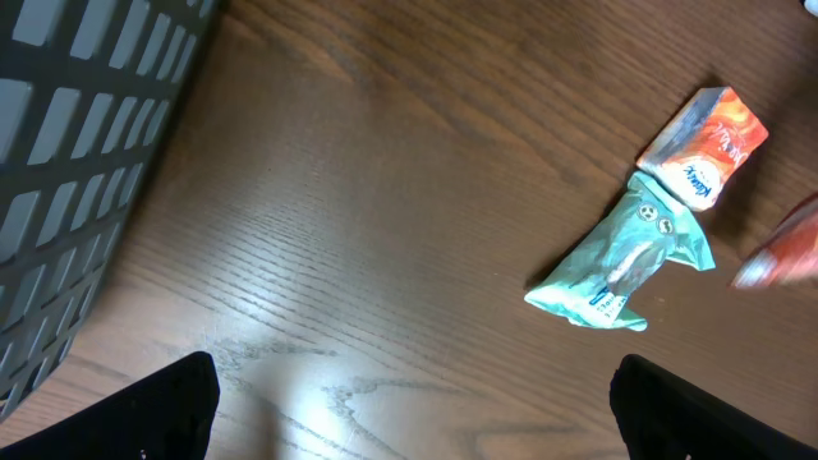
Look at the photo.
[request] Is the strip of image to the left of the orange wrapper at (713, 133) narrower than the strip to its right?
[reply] no
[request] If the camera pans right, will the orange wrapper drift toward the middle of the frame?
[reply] yes
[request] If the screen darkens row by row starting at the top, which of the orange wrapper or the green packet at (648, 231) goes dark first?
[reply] the orange wrapper
